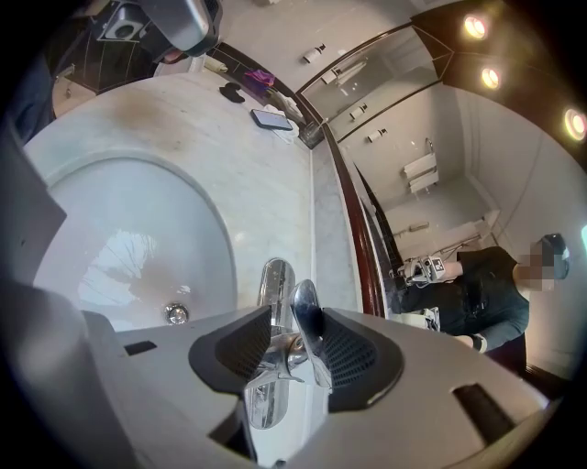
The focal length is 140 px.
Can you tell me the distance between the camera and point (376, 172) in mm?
1196

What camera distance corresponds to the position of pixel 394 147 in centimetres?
93.7

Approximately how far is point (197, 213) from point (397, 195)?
182.3 cm

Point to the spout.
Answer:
(269,367)

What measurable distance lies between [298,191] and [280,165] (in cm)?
9.5

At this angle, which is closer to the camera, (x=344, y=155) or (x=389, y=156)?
(x=344, y=155)

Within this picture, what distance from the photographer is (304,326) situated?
9.6 cm

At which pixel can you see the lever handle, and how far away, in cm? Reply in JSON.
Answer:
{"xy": [305, 315], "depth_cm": 9.7}

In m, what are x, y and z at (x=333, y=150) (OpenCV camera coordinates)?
(0.149, -0.335, 0.470)

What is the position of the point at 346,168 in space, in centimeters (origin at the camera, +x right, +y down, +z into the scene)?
(15.4, -20.8, 37.2)

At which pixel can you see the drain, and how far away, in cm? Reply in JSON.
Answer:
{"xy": [175, 313], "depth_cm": 18.9}

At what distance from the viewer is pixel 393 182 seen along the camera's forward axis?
1.226 m

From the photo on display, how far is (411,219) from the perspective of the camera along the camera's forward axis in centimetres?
131.1

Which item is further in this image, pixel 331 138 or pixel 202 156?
pixel 331 138

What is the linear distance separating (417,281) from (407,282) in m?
0.038

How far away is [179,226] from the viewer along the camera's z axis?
158 mm

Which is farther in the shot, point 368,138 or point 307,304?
point 368,138

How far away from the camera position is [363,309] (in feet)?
0.600

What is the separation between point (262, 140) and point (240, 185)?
220mm

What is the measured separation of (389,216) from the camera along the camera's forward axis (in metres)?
1.530
